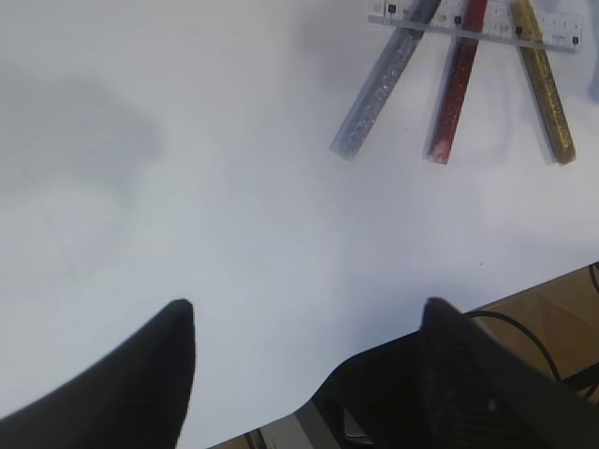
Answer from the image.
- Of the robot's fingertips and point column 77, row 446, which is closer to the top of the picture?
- the robot's fingertips
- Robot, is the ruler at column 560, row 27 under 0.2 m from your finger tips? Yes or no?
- no
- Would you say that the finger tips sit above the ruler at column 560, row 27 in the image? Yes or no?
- no
